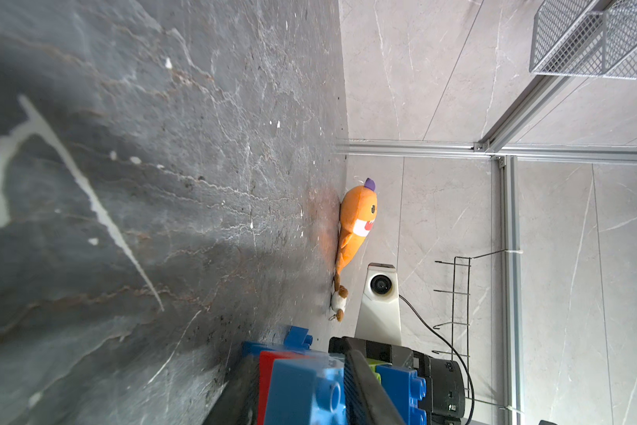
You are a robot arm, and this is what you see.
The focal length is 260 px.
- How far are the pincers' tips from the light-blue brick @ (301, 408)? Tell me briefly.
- 1.6 cm.
